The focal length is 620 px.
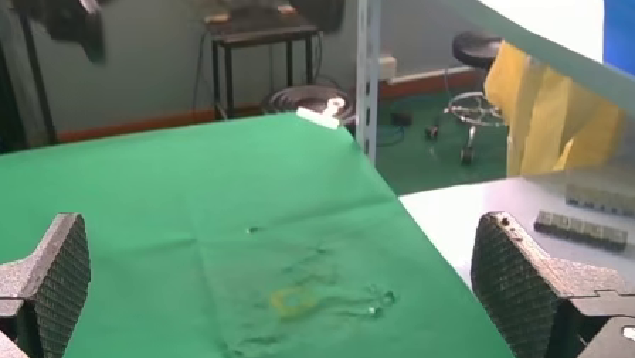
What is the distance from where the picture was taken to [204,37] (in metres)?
2.58

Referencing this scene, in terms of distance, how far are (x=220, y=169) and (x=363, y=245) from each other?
23.6 centimetres

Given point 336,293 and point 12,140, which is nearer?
point 336,293

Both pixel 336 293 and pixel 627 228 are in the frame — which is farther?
pixel 627 228

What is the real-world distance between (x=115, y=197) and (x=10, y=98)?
5.607ft

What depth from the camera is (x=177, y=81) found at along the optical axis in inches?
103.55

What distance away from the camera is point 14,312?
4.07 inches

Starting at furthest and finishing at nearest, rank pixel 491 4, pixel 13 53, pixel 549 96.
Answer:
pixel 13 53, pixel 549 96, pixel 491 4

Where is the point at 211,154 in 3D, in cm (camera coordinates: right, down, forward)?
(-14.8, -3.3, 84.8)

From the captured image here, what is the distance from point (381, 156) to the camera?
2.60 metres

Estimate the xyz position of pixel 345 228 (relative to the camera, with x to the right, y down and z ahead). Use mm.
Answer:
(29, 57, 715)

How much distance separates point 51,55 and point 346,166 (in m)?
1.97

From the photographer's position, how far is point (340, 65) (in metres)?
2.67

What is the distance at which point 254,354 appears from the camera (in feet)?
1.81

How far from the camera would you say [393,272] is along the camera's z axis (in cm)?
65.4

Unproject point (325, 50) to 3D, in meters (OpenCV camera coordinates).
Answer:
(0.023, -0.533, 2.599)

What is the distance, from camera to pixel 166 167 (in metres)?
0.82

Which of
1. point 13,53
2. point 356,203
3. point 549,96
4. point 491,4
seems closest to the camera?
point 491,4

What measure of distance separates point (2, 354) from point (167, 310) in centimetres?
52.4

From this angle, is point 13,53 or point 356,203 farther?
point 13,53

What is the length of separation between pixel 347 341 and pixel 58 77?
2.23m

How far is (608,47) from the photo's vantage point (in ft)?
1.34

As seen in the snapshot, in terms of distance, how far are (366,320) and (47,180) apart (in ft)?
1.54
